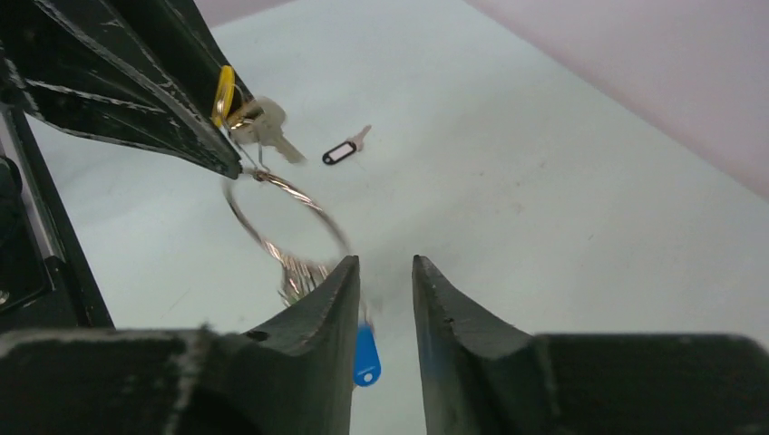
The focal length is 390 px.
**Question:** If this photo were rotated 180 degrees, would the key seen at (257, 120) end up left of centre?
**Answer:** no

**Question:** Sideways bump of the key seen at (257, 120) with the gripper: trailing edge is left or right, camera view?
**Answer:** right

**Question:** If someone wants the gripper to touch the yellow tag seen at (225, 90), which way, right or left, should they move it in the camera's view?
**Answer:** left

